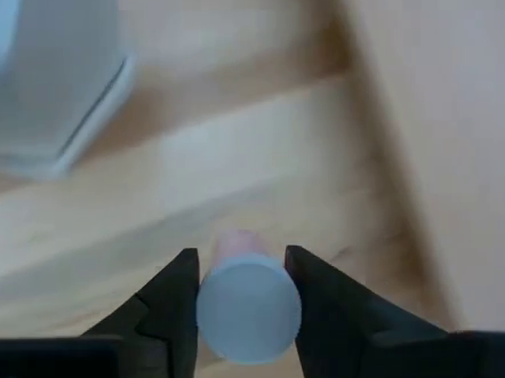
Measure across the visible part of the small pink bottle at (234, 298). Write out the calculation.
True span ≈ 2.4 cm
Edges: (198, 298), (299, 298)
Span in pixels = 299 - 198 = 101 px
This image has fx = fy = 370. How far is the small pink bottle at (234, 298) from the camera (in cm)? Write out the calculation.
Distance = focal length * true span / span in pixels = 370 * 2.4 / 101 = 8.8 cm
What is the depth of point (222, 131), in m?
0.211
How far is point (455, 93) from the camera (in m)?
0.169
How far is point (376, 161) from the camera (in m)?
0.212
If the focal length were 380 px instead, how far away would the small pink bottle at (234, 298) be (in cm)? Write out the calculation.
Distance = focal length * true span / span in pixels = 380 * 2.4 / 101 = 9.0 cm
